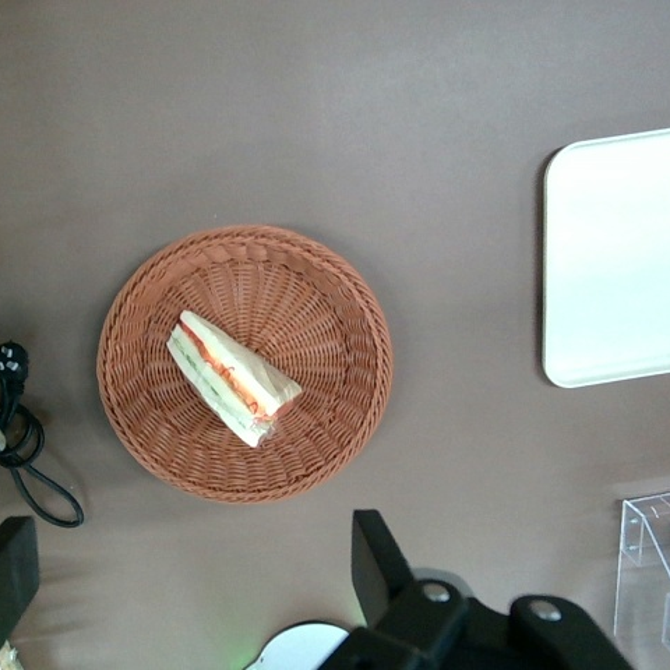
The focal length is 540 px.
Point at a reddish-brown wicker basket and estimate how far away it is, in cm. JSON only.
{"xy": [331, 293], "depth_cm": 54.9}
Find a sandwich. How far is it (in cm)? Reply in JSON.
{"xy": [231, 378], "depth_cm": 49.8}
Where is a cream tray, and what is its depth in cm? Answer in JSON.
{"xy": [624, 272], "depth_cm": 58.2}
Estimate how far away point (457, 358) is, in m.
0.605
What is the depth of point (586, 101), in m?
0.532
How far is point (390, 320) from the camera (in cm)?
58.8
